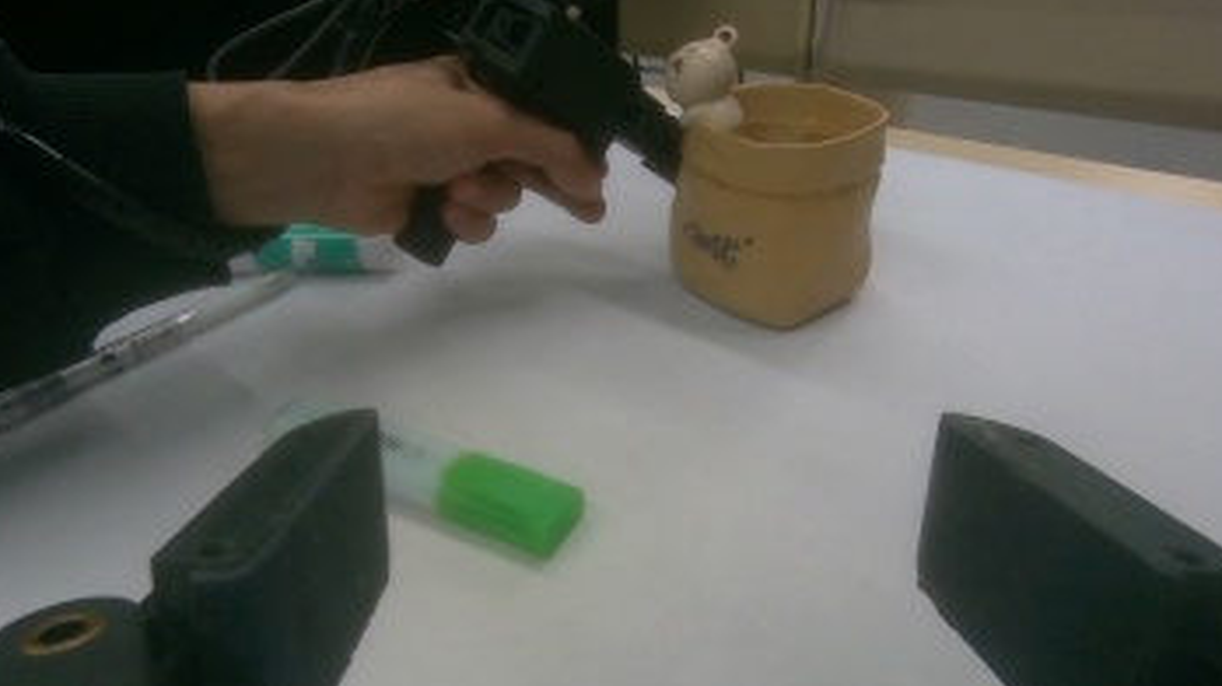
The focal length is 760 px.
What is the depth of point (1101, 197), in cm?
38.9
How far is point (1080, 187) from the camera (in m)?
0.401
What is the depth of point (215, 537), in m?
0.068
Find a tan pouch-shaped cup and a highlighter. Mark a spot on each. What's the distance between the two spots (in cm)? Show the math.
Tan pouch-shaped cup: at (779, 180), depth: about 27.2 cm
Highlighter: at (477, 491), depth: about 22.9 cm
Gap across the image: about 14.8 cm
Depth gap = 27.2 - 22.9 = 4.3 cm
Distance = sqrt(gap across the image^2 + depth gap^2) = sqrt(14.8^2 + 4.3^2) = 15.4 cm
